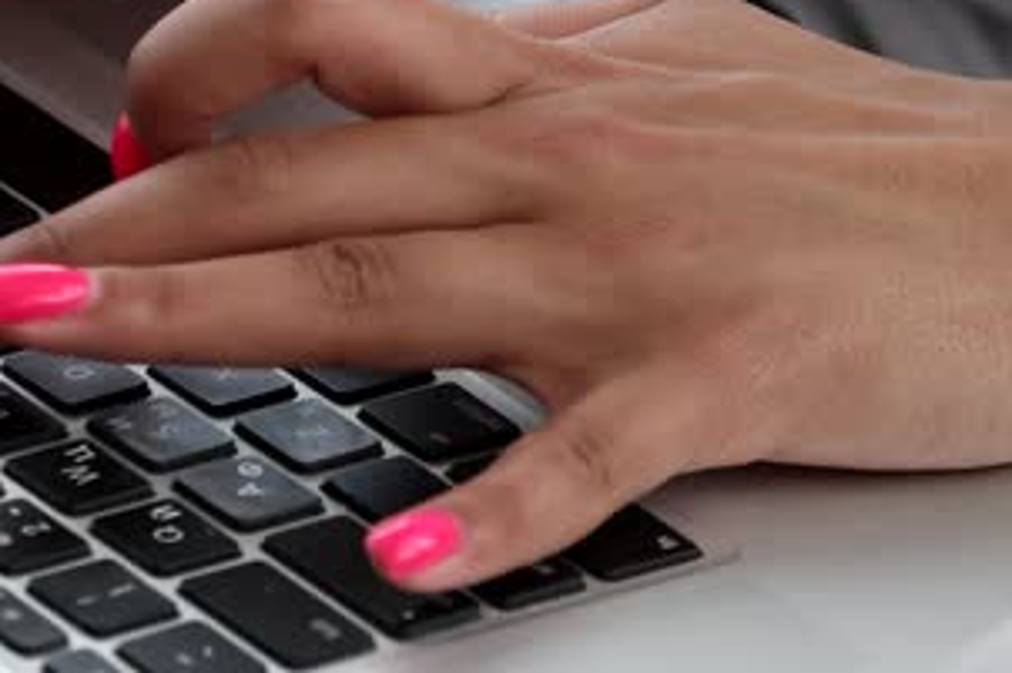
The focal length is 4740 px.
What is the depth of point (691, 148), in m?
0.630
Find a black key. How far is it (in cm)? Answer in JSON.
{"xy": [363, 584], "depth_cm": 57.4}
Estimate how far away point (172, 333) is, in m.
0.594
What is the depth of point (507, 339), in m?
0.609
